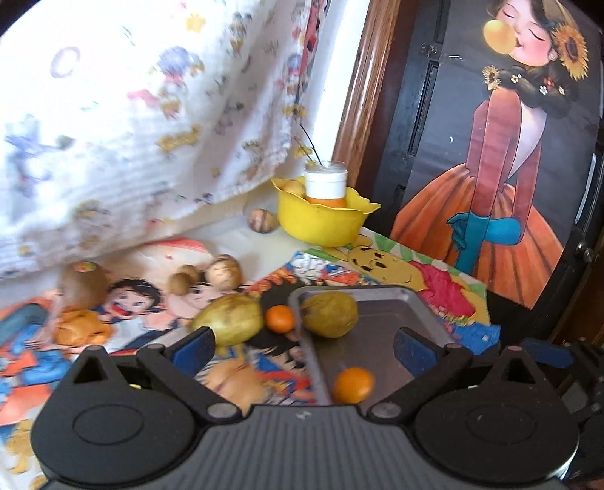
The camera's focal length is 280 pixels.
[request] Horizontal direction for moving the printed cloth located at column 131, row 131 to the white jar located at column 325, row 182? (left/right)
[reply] Right.
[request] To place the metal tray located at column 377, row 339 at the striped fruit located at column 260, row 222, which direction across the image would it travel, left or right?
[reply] Left.
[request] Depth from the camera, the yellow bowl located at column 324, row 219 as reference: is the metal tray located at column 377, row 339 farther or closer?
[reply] Closer.
